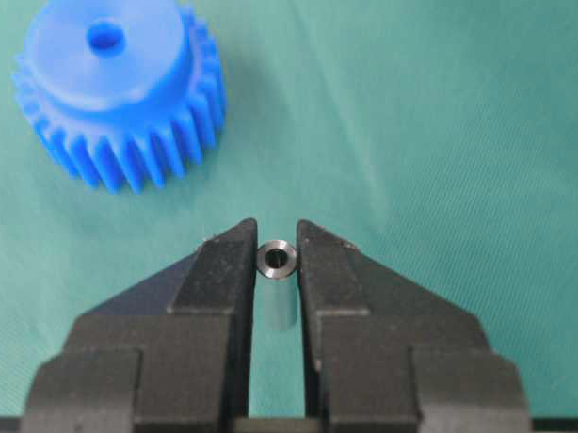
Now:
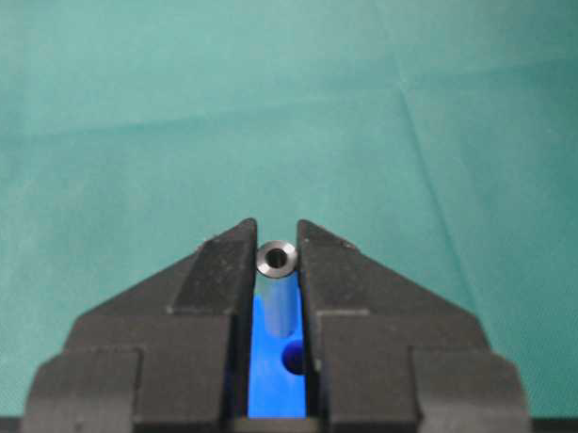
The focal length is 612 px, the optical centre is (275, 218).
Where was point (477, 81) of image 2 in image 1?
out of view
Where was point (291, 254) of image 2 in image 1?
moved
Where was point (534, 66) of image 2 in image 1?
out of view
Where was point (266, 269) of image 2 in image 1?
moved
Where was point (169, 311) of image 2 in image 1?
on the gripper
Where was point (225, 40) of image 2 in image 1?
out of view
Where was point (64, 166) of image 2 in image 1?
out of view
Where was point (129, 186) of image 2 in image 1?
out of view
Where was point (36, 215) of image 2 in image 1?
out of view
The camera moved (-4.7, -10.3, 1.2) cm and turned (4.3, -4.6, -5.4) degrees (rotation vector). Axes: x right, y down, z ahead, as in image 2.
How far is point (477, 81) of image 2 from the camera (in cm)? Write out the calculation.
In image 1: out of view, so can't triangulate
Depth ~ 34.4 cm
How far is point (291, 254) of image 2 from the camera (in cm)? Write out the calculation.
In image 1: it moved, so can't triangulate
Depth ~ 15.4 cm
